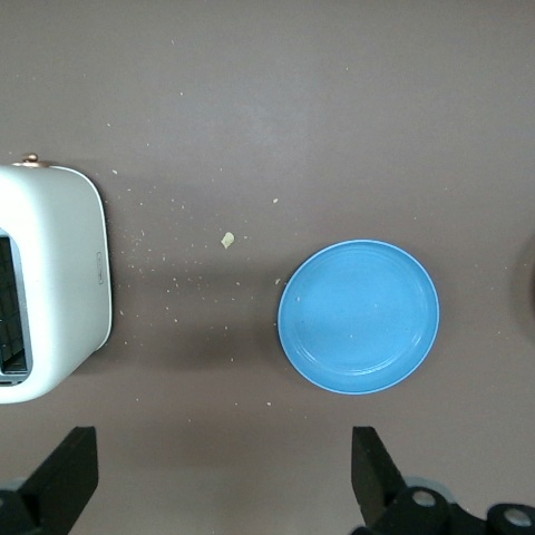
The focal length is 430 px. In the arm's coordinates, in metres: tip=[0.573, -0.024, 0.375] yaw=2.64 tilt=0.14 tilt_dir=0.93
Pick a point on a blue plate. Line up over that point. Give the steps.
Blue plate: at (359, 319)
Where the gripper would land: (250, 254)
Error right in the picture ≈ 0.137 m
Error up in the picture ≈ -0.085 m
Picture right, in the arm's axes = (cos(yaw), sin(yaw)) = (cos(2.64), sin(2.64)) = (-0.877, 0.481)
Picture up, in the arm's axes = (-sin(yaw), cos(yaw)) = (-0.481, -0.877)
Move = error right · picture right + error up · picture up = 0.137 · (-0.877, 0.481) + (-0.085) · (-0.481, -0.877) = (-0.079, 0.140) m
Target = tip + move = (0.573, -0.024) + (-0.079, 0.140) = (0.494, 0.116) m
Distance to move = √((-0.079)² + 0.140²) = 0.161 m
Lined up before the move (within 0.02 m)? 0.161 ≥ 0.02, so no
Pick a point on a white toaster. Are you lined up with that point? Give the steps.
White toaster: at (48, 279)
Where the gripper would land: (250, 254)
Error right in the picture ≈ -0.180 m
Error up in the picture ≈ 0.008 m, after correcting for the viewing angle (in raw pixels, the point is below the landing spot)
Picture right, in the arm's axes = (cos(yaw), sin(yaw)) = (cos(2.64), sin(2.64)) = (-0.877, 0.481)
Picture up, in the arm's axes = (-sin(yaw), cos(yaw)) = (-0.481, -0.877)
Move = error right · picture right + error up · picture up = -0.180 · (-0.877, 0.481) + 0.008 · (-0.481, -0.877) = (0.154, -0.094) m
Target = tip + move = (0.573, -0.024) + (0.154, -0.094) = (0.727, -0.118) m
Distance to move = √(0.154² + (-0.094)²) = 0.180 m
Lined up (within 0.02 m)? 0.180 ≥ 0.02, so no
